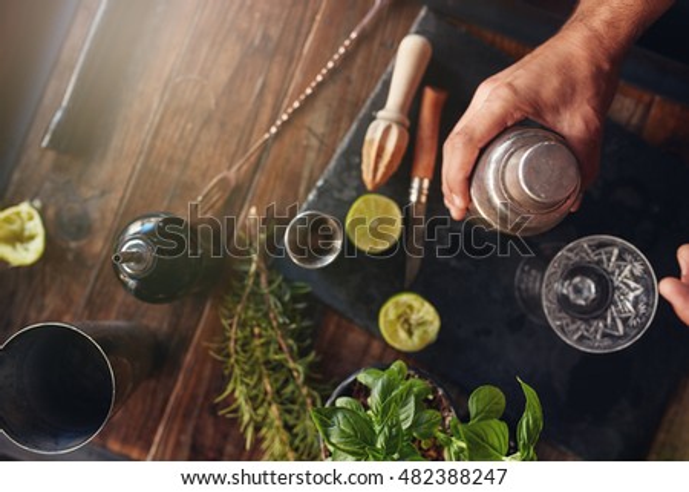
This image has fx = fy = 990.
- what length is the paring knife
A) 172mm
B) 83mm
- A
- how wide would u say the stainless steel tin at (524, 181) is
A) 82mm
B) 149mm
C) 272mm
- A
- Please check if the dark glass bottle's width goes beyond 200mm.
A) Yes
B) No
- B
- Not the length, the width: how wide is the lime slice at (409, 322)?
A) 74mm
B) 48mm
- B
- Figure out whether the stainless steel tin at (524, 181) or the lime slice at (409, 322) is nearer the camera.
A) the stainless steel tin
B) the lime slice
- A
